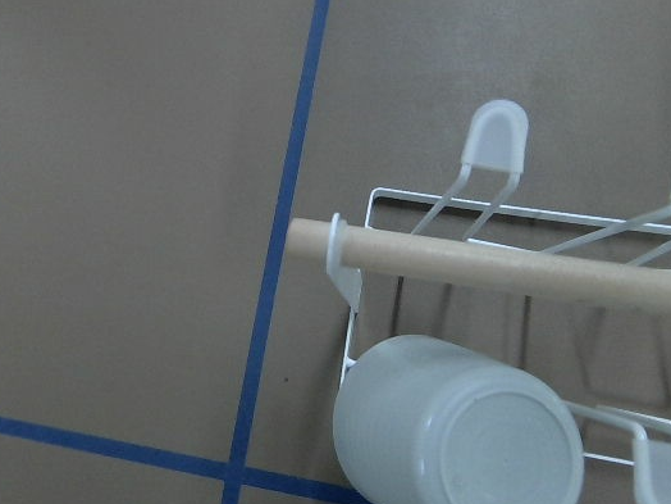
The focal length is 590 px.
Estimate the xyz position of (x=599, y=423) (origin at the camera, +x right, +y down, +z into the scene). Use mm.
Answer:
(143, 93, 330)

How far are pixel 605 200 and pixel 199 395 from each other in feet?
0.876

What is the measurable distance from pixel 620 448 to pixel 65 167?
0.377 meters

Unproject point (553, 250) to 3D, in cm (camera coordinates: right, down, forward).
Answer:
(12.7, -0.1, 35.0)

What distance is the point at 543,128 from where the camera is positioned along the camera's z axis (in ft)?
1.201

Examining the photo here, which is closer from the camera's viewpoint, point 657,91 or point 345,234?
point 345,234

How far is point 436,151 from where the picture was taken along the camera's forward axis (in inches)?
14.54

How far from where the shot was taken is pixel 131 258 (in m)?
0.375

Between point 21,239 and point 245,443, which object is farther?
point 21,239

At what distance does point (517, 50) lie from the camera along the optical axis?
377 mm

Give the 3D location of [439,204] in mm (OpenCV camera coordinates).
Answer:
(51, -23, 290)

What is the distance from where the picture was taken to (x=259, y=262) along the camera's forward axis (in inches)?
14.45

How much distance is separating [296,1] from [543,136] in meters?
0.186

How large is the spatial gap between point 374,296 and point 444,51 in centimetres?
16.5

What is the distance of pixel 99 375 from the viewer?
1.191 feet

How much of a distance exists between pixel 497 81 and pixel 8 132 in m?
0.332

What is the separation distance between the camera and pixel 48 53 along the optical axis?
1.345 feet

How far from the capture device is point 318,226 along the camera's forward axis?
0.620 ft

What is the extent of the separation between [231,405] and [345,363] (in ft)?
0.242

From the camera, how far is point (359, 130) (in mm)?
377

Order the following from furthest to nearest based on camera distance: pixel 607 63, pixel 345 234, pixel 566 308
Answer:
pixel 607 63 → pixel 566 308 → pixel 345 234

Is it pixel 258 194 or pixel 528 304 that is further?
pixel 258 194

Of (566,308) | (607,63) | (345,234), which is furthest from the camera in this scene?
(607,63)
